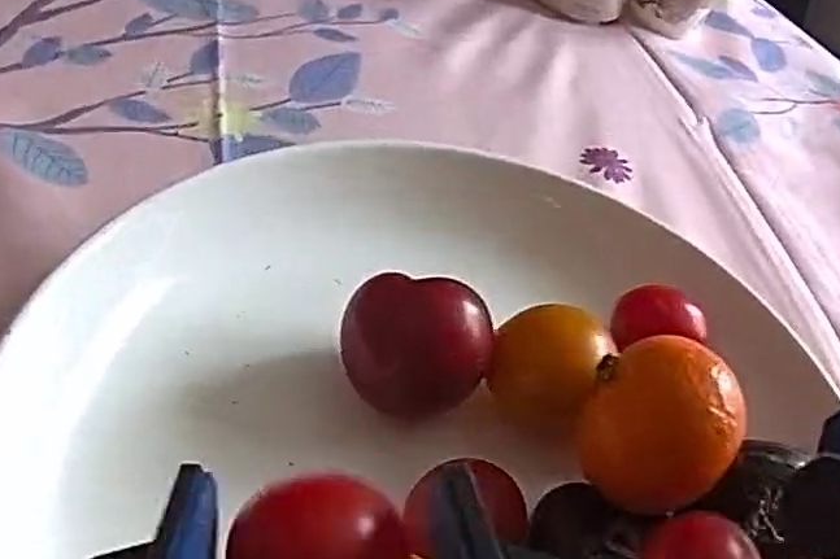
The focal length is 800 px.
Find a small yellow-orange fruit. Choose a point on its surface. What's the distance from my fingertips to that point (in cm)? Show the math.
Where the fingertips would meet: at (320, 501), depth ≈ 13.1 cm
Small yellow-orange fruit: at (544, 354), depth ≈ 20.7 cm
Ahead = object depth - fingertip depth = 20.7 - 13.1 = 7.6 cm
Right of the fingertips ≈ 6.0 cm
Down from the fingertips ≈ -1.8 cm
Distance = √(ahead² + right² + down²) = √(7.6² + 6.0² + (-1.8)²) = 9.8 cm
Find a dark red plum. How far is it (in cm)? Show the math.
Location: (414, 340)
Edge pixels: (339, 341), (491, 356)
Apparent size = √((491 - 339)² + (356 - 341)²) = 153 px
Real size ≈ 4.1 cm
Distance = focal length × real size / apparent size = 800 × 4.1 / 153 = 21.4 cm
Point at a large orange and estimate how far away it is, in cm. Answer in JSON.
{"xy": [661, 420], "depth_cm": 17.1}
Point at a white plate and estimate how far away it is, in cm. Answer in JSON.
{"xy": [138, 323], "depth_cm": 21.7}
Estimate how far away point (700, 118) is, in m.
0.395
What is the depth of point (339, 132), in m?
0.333
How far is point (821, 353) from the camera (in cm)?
28.2
